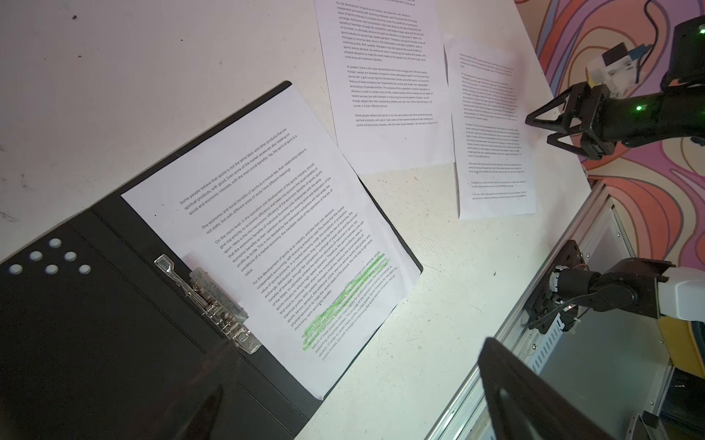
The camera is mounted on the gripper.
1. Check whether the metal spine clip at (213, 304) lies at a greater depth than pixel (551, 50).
no
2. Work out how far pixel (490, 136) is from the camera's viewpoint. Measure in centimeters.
approximately 44.6 centimeters
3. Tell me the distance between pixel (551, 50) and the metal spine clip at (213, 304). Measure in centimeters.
approximately 78.3 centimeters
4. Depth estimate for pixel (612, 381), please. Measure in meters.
approximately 0.555 meters
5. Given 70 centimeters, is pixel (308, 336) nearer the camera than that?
yes
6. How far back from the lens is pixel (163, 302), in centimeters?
approximately 24.2 centimeters
